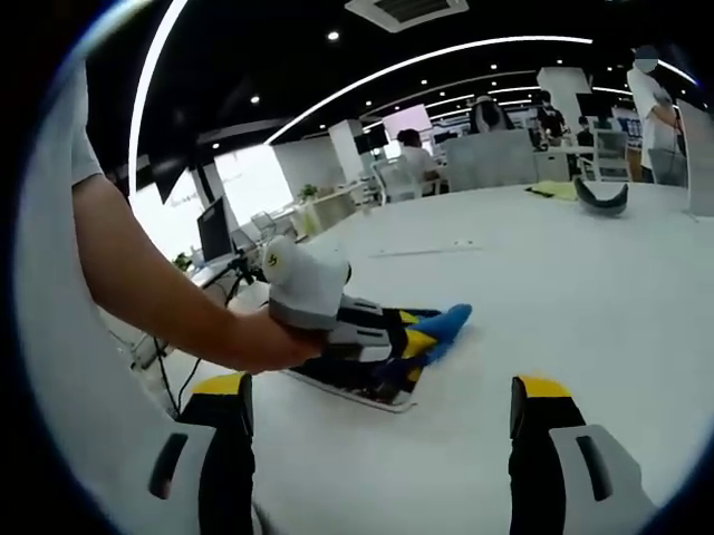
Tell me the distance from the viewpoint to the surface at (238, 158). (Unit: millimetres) That's 4075mm.
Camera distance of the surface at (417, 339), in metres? Roughly 0.243m from the viewpoint.
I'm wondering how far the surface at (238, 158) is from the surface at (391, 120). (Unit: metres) I get 3.536m.
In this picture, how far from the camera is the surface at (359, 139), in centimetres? The surface at (359, 139) sits about 357.7cm away.
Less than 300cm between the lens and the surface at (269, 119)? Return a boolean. false
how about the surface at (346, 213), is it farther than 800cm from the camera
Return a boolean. false
